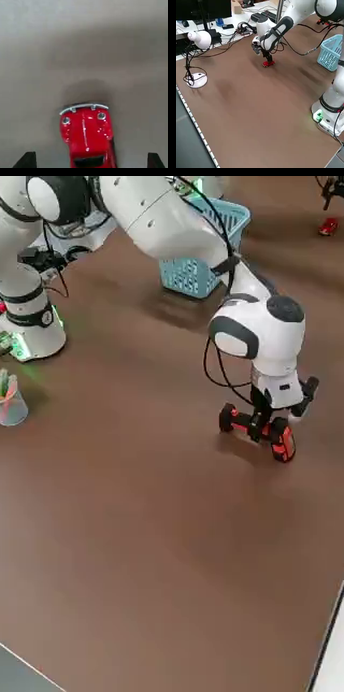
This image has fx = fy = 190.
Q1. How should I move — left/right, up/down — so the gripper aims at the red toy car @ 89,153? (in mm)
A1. 3 millimeters to the left; 1 millimeter up

